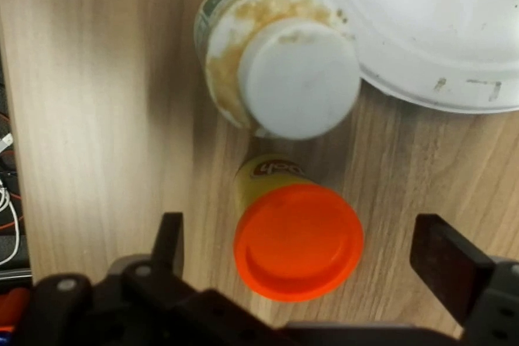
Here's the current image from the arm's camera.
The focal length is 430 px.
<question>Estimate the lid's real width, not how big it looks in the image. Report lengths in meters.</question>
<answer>0.050 m.</answer>
